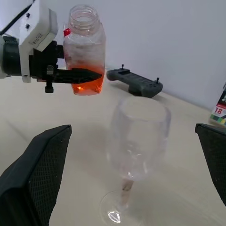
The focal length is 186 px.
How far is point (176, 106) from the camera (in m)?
0.613
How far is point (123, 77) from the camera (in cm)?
65.4
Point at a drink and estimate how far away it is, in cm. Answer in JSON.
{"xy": [86, 84], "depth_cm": 31.5}
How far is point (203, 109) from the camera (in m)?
0.618
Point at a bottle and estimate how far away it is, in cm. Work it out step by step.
Pixel: (84, 49)
Opposite edges: (63, 50), (105, 50)
Size in the image = 105 - 63 = 42 px
Actual size ≈ 6.4 cm
Distance from the camera = focal length * actual size / size in the image = 186 * 6.4 / 42 = 28.3 cm
